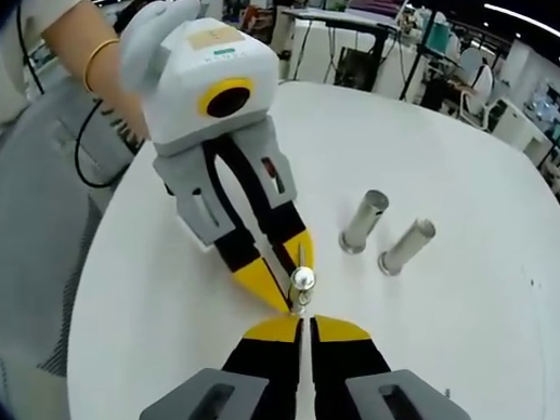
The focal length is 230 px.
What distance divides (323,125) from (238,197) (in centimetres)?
19.1

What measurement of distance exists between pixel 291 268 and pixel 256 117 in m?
0.10

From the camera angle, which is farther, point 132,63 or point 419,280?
point 419,280

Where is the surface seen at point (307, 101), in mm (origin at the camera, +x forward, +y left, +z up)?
(386, -46, 200)

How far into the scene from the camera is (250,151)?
0.15 m

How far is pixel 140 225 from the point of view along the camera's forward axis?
203 mm

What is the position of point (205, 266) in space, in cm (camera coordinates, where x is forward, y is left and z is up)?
(18.4, 6.4, -4.8)

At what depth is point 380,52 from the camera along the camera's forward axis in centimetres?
59.1

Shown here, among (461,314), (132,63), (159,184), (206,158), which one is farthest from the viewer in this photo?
(159,184)

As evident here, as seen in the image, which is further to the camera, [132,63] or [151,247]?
[151,247]

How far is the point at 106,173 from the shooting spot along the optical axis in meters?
0.24

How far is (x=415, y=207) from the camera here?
0.797ft

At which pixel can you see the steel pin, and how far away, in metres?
(303,280), 0.117 metres

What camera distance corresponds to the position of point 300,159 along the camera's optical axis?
0.908 ft

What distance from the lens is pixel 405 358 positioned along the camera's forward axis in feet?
0.45

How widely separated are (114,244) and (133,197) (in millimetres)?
61

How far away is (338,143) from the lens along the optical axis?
30.7cm

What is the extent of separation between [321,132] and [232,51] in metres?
0.26
